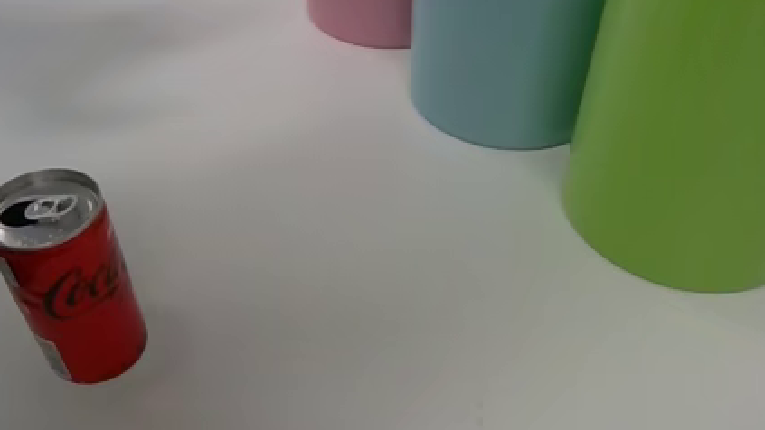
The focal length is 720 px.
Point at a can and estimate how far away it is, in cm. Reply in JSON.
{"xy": [58, 248], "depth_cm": 29.5}
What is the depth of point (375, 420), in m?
0.350
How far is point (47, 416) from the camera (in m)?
0.349
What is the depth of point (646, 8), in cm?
33.8
